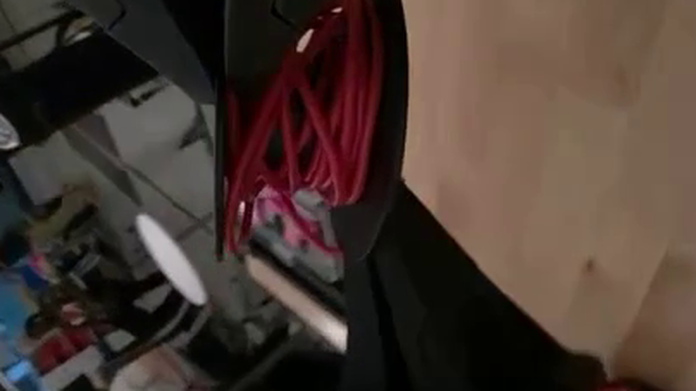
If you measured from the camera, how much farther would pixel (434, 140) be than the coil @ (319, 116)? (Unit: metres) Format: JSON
{"result_m": 0.35}
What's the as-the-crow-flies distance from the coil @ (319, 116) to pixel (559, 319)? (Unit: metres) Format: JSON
{"result_m": 0.43}
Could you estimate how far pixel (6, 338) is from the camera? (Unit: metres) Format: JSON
{"result_m": 4.77}
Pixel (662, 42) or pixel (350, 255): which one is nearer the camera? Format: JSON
{"result": "pixel (350, 255)"}
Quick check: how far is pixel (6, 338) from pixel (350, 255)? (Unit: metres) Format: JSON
{"result_m": 5.72}
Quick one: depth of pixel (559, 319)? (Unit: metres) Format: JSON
{"result_m": 0.49}
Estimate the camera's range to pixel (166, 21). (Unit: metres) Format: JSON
{"result_m": 0.07}
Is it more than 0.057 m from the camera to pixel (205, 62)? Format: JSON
{"result": true}
